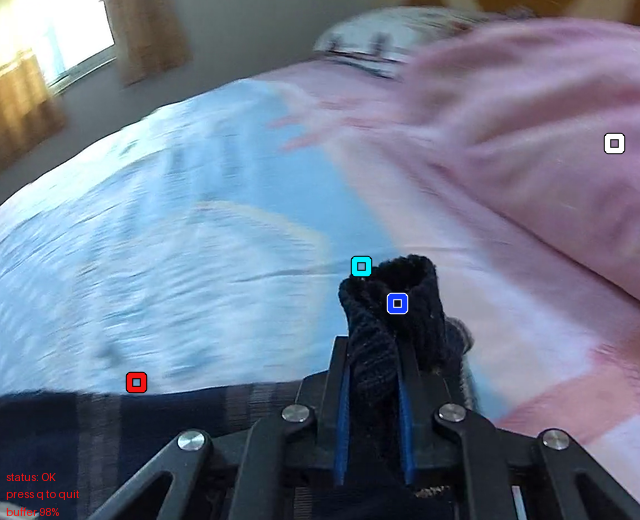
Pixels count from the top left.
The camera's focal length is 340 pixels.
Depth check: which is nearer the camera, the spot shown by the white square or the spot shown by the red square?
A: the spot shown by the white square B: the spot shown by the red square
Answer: A
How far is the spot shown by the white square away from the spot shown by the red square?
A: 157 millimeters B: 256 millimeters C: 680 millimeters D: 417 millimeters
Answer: D
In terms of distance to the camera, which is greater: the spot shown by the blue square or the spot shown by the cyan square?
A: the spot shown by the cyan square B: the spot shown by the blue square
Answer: A
